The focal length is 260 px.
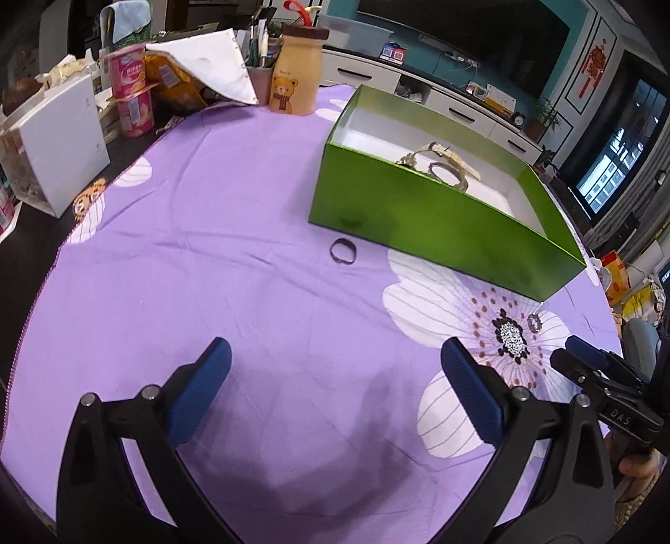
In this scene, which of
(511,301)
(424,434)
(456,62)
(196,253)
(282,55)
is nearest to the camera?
(424,434)

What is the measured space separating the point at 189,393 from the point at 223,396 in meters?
0.06

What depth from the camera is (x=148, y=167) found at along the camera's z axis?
0.20 metres

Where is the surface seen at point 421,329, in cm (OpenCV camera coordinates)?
(6.1, 4.6, 17.2)

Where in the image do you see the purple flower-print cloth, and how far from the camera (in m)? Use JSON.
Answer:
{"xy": [209, 217], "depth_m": 0.184}

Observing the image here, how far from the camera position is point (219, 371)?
3.77 inches

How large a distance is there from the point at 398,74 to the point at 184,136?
1.69 m

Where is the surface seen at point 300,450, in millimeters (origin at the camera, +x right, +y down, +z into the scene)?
(-18, 99, 111)

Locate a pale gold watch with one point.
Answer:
[439,160]

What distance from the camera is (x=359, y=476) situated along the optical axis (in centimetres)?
10.7

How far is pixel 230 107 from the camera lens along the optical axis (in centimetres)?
30.1

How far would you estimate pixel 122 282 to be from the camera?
0.14m

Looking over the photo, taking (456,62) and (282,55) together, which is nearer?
(282,55)

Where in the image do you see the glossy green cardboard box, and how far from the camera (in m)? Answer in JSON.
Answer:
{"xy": [439, 217], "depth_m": 0.173}

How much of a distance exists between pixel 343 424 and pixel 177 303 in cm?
12.5

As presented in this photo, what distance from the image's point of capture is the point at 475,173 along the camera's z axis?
22.7 cm

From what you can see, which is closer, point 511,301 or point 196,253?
point 196,253

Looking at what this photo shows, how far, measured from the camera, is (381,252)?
20.5 centimetres

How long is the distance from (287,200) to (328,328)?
11.7cm

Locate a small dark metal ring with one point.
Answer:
(343, 252)

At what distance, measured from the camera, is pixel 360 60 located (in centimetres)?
128.4
